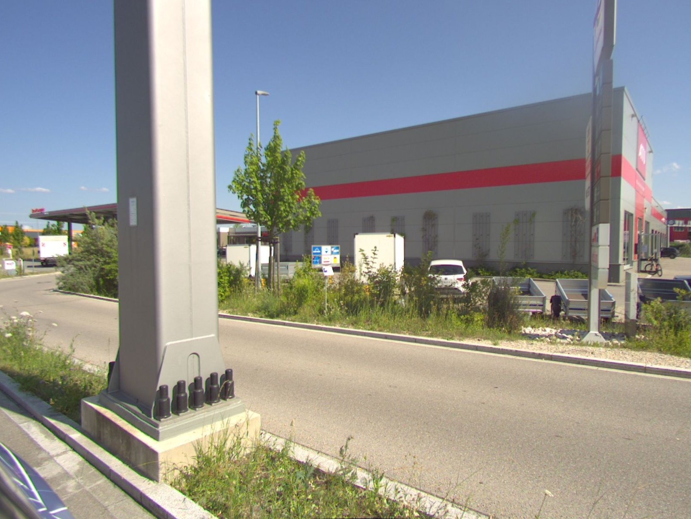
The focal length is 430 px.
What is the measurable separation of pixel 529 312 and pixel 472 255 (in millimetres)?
16061

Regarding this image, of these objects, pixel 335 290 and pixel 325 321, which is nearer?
pixel 325 321

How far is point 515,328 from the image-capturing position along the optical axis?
7820 mm

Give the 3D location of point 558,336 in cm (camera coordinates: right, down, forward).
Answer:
(440, 154, 872)

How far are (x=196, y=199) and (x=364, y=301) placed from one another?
28.6 ft

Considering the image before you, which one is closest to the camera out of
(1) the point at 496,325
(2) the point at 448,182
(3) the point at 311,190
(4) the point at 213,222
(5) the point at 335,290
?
(4) the point at 213,222

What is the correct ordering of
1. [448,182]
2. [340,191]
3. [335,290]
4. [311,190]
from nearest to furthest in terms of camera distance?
1. [335,290]
2. [311,190]
3. [448,182]
4. [340,191]

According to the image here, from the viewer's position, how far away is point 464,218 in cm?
2481

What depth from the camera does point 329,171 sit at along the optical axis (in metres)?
31.5

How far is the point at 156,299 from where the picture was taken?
1545 cm

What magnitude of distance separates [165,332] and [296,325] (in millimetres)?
2748

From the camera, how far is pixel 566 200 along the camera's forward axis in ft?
69.8

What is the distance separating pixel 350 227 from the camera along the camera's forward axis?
30.4 meters

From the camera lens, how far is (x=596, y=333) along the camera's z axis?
324 inches

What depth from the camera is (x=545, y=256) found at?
21986 millimetres

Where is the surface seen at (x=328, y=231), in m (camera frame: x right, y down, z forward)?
(-1.25, -1.99, 31.72)

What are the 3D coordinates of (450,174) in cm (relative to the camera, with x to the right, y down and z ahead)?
(627, -492, 2534)

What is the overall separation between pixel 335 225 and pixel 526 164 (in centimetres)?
1378

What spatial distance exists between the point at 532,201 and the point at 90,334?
20.5 meters

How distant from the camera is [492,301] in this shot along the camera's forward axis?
30.7ft

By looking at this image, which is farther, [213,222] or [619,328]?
[619,328]

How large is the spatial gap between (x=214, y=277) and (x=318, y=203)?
10594mm

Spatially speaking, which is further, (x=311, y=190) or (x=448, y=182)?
(x=448, y=182)
